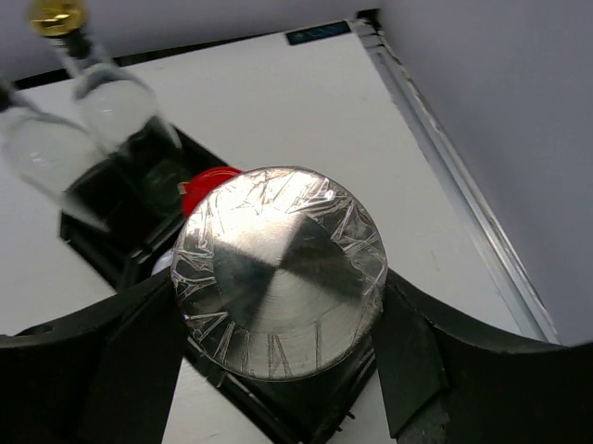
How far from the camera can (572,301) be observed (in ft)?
1.343

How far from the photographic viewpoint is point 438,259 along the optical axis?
1.414 ft

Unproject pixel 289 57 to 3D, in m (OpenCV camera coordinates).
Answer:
(-0.012, -0.270, 0.573)

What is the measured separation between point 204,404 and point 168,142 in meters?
0.267

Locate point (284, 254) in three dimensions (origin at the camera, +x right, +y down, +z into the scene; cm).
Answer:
(-0.4, 0.8, 11.3)

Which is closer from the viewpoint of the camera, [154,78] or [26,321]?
[26,321]

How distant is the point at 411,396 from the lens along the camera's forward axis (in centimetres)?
9.1

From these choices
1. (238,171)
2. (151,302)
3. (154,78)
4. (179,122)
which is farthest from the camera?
(154,78)

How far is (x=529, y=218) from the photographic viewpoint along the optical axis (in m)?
0.440

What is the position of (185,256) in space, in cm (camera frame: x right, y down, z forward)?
(-3.5, 0.9, 11.6)

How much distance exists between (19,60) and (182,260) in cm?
65.0

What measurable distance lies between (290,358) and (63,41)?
0.252m

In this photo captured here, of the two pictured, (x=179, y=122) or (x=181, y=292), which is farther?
(x=179, y=122)

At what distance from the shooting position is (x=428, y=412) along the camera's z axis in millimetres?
81

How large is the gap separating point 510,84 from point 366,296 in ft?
1.361

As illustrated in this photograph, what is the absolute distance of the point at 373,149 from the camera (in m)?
0.499

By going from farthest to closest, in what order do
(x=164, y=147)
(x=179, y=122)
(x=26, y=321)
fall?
(x=179, y=122)
(x=26, y=321)
(x=164, y=147)

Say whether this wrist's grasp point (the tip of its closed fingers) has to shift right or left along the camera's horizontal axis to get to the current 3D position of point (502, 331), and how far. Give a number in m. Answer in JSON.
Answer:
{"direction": "right", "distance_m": 0.051}

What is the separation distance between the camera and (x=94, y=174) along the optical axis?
31.5 cm

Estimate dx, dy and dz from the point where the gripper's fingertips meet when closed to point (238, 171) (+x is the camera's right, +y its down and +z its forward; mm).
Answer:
(-46, -67, 176)

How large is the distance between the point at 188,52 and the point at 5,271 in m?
0.428

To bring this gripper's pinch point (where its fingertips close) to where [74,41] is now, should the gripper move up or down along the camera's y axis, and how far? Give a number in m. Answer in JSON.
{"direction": "up", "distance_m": 0.139}

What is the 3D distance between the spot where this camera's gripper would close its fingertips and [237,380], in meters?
0.233

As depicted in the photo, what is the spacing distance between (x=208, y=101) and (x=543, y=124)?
1.413ft

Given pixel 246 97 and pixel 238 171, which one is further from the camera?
pixel 246 97

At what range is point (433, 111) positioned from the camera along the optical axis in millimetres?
566

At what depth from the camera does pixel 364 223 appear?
113 millimetres
